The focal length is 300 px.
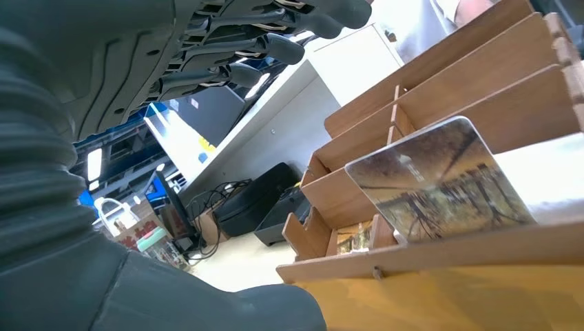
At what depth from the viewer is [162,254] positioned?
0.868m
